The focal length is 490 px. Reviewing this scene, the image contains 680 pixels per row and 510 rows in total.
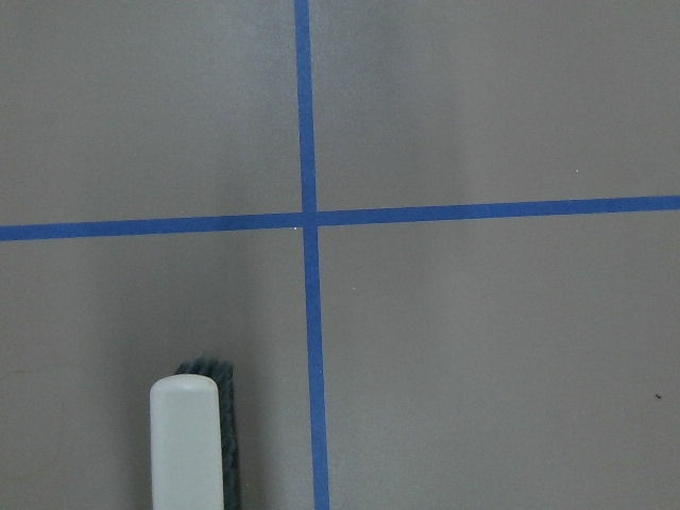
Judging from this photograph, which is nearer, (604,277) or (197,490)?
(197,490)

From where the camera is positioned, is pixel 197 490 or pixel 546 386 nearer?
pixel 197 490

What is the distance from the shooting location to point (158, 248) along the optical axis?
0.33 metres

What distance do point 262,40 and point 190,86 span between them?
0.193ft

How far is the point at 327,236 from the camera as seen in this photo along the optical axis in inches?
13.11

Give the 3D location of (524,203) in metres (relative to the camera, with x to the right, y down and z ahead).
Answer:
(0.126, -0.034, 0.338)

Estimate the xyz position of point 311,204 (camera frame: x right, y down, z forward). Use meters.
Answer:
(-0.020, -0.033, 0.334)

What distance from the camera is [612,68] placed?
344mm

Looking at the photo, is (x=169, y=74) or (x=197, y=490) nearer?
(x=197, y=490)

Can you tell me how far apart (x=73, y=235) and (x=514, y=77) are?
0.32m

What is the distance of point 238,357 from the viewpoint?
1.074 feet

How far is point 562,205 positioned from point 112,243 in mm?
307

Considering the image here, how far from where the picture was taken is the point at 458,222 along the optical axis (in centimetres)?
33.6

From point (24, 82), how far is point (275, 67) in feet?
0.56

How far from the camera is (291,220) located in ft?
1.09

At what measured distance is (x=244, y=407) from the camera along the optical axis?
326mm

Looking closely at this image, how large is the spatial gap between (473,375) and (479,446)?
47 mm

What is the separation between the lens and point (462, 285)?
334 millimetres

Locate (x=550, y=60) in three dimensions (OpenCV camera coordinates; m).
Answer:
(0.146, -0.135, 0.343)

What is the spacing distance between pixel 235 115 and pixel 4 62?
16.1cm

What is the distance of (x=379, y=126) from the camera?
0.34 m
